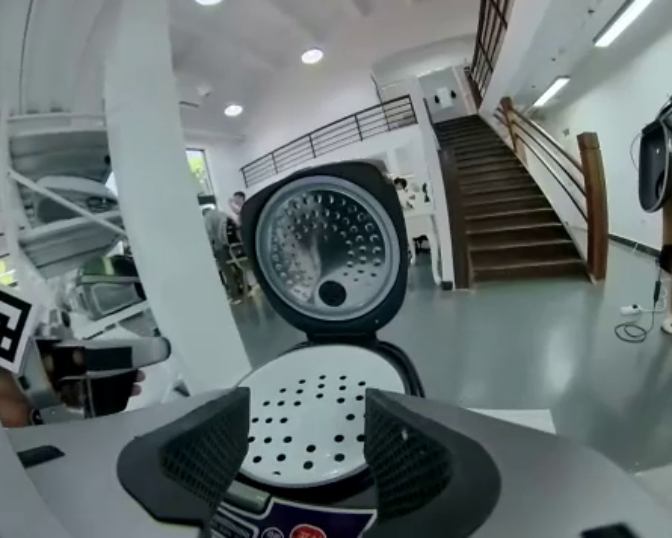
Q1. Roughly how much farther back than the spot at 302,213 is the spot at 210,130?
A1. 5.114 metres

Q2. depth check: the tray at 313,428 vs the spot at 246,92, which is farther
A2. the spot at 246,92

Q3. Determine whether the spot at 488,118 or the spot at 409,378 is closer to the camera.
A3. the spot at 409,378

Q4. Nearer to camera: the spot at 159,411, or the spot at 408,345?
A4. the spot at 159,411

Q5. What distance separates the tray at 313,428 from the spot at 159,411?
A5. 0.247 metres

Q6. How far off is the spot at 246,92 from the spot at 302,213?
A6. 7.256 metres

